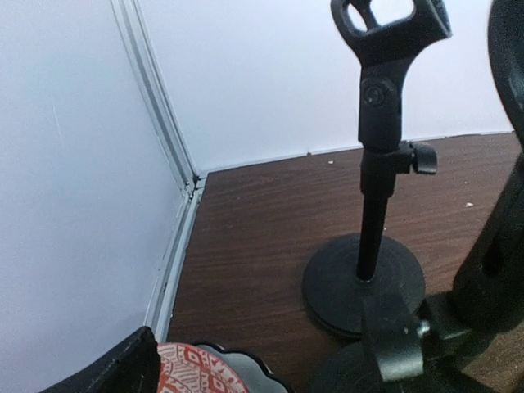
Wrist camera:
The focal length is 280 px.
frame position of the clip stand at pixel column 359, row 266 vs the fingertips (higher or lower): higher
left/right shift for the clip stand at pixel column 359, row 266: 71 mm to the right
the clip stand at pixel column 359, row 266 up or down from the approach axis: down
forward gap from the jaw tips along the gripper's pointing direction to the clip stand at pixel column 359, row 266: 112 mm
